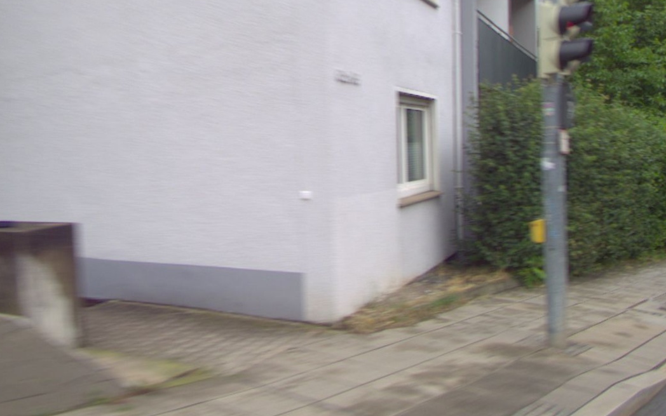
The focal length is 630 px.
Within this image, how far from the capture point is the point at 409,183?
914 centimetres

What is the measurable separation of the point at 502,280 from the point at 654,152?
5063 millimetres

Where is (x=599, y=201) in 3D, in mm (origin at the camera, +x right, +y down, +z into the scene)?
(4032, -120, 10676)

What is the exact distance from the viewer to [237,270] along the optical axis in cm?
690

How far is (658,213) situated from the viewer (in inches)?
512

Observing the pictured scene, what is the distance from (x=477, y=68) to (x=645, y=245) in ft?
16.5

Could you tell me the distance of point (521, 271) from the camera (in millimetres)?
9307

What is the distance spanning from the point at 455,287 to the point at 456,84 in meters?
4.20

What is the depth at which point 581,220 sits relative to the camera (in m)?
10.0

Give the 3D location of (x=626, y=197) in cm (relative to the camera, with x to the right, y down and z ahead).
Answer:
(452, -18, 1095)

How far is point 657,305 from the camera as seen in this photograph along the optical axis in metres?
8.29

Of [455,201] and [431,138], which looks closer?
[431,138]

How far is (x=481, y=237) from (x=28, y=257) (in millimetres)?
6795

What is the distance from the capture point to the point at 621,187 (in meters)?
10.9

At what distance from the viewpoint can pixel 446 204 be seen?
1042 cm

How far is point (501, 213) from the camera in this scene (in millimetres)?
9294

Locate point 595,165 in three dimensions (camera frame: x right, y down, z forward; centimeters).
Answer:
(382, -63, 1027)

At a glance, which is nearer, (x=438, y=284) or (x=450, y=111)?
(x=438, y=284)

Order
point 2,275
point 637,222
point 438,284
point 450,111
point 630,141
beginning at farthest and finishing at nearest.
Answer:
point 637,222, point 630,141, point 450,111, point 438,284, point 2,275

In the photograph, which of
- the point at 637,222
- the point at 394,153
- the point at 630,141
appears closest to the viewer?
the point at 394,153

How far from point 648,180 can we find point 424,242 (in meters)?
5.39

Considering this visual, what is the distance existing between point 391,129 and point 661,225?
25.4 feet

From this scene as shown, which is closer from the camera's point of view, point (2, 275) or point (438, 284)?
point (2, 275)
